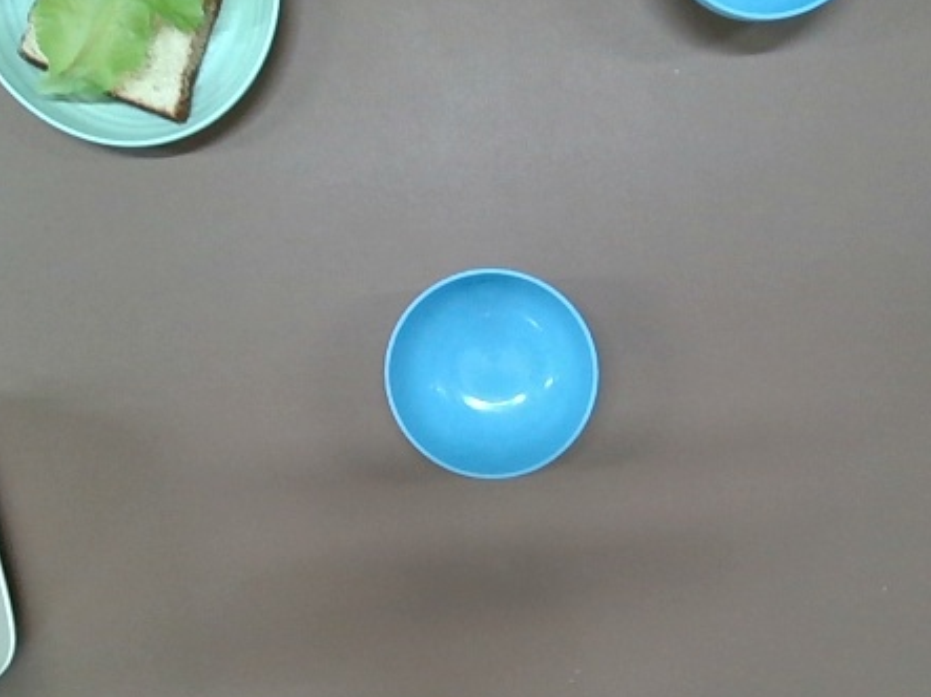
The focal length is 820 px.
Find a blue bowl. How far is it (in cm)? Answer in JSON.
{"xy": [490, 357], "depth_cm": 54.7}
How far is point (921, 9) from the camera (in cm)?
51.5
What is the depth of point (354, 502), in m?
0.59
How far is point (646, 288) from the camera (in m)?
0.55
